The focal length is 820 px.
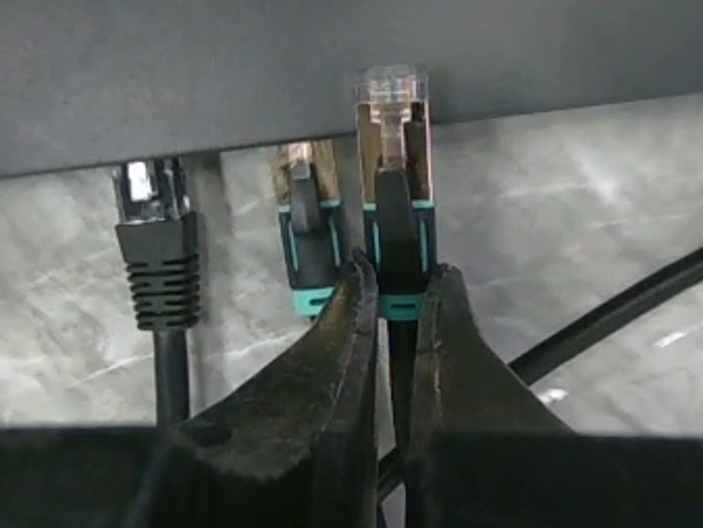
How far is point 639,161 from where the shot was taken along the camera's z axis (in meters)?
0.163

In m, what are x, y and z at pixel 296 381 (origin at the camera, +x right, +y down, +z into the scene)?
(-0.006, 0.013, 0.093)

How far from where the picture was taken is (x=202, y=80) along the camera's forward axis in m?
0.141

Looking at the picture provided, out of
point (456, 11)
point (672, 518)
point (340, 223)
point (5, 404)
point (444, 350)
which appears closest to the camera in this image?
point (672, 518)

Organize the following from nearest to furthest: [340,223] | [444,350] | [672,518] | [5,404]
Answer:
[672,518], [444,350], [340,223], [5,404]

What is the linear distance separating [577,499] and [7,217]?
0.164 meters

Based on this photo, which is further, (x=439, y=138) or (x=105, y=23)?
(x=439, y=138)

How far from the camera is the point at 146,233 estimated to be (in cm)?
15.5

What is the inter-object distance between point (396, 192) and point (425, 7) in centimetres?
3.3

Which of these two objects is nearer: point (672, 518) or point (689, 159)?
point (672, 518)

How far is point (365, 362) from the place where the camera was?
0.099 m

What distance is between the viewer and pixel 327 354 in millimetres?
101

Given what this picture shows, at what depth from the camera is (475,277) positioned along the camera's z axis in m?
0.171

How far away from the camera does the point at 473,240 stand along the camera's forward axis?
170 mm

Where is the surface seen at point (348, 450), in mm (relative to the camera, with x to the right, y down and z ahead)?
(0, 17, 76)

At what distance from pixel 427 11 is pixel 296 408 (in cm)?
7.8

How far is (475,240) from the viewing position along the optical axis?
0.169 m

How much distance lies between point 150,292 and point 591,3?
0.317 feet

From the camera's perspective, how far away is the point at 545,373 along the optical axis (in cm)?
17.4

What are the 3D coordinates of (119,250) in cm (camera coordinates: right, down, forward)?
(-4.7, -0.3, 17.5)

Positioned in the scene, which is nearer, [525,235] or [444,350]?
[444,350]

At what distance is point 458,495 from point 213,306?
147 millimetres
